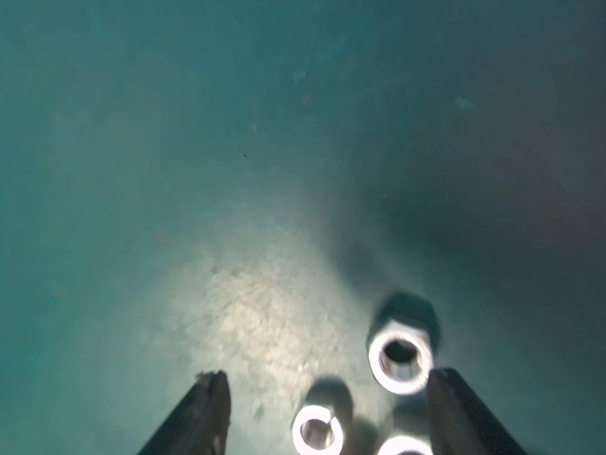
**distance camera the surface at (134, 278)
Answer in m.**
~0.162 meters

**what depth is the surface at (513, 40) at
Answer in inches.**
~4.5 inches

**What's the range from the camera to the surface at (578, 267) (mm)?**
~118 millimeters

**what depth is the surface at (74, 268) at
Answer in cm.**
~16.9 centimeters

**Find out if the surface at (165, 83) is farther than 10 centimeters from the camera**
Yes

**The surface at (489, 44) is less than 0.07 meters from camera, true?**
No

